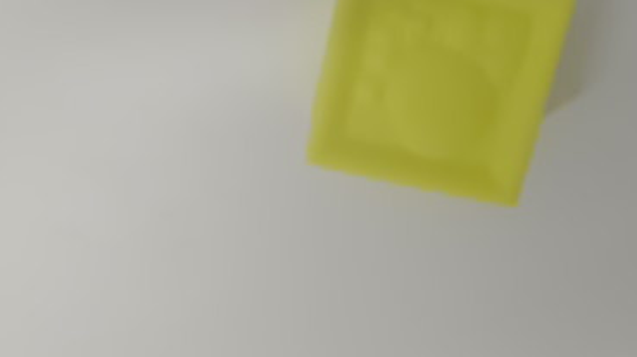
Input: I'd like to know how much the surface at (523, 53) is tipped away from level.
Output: About 5°.
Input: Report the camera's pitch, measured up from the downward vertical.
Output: About 15°.
